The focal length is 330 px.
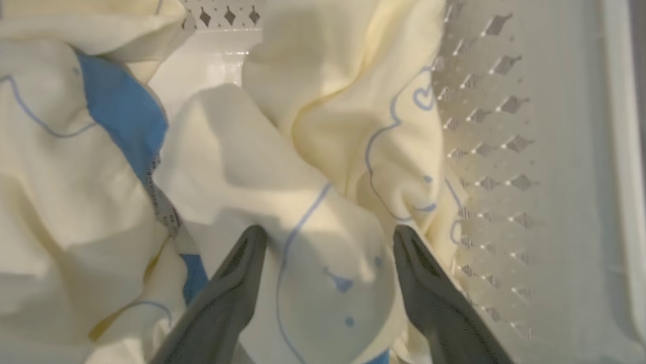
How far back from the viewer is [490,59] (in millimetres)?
211

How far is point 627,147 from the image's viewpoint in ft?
0.74

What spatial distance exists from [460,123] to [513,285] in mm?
123

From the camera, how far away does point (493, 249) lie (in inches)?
8.75

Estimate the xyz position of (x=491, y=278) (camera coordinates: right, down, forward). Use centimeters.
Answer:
(11.8, 6.8, 22.3)

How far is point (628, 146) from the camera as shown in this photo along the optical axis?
22.6 centimetres

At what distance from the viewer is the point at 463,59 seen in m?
0.21

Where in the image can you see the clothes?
[306,182]

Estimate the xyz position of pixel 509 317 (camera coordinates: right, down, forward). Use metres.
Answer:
(0.135, 0.098, 0.228)

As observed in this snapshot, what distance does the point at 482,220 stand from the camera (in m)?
0.22

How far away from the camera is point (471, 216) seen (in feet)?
0.71

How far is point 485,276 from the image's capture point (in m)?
0.22
